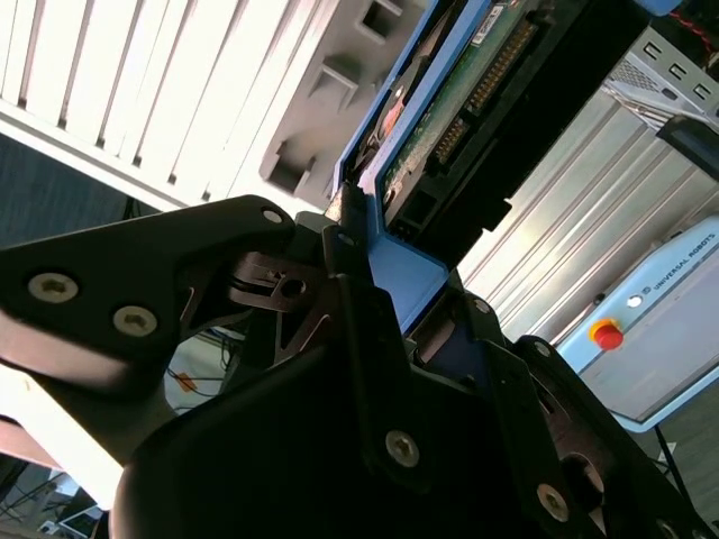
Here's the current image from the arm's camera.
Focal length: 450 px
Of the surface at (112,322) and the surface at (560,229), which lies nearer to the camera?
The surface at (112,322)
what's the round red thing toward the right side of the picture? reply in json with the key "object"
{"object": "emergency stop button"}
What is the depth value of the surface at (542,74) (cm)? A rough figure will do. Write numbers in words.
Eleven centimetres
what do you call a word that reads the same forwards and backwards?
it's called a palindrome.
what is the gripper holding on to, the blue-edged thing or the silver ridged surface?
the blue-edged thing
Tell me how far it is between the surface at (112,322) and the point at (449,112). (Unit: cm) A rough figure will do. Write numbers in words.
Ten centimetres
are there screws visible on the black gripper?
yes, several
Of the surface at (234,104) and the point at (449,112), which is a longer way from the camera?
The surface at (234,104)
